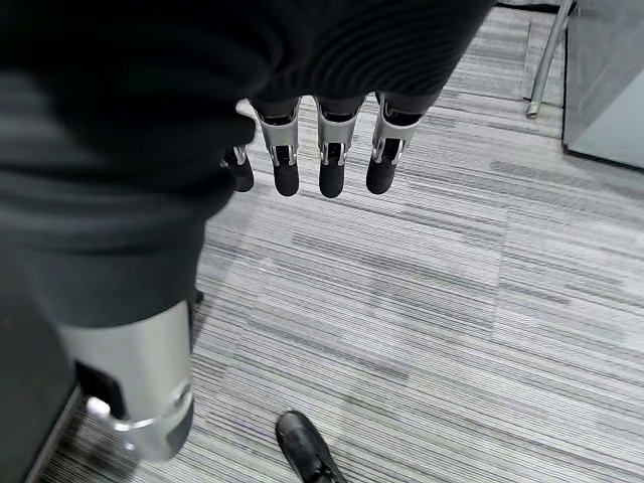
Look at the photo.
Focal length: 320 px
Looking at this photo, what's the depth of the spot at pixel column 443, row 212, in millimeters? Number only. 687
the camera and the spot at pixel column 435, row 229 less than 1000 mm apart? Yes.
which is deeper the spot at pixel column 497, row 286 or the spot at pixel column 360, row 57 spot at pixel column 497, row 286
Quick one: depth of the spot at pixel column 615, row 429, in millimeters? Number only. 511
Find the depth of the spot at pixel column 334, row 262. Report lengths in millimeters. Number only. 671
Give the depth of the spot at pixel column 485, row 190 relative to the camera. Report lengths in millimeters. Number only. 697
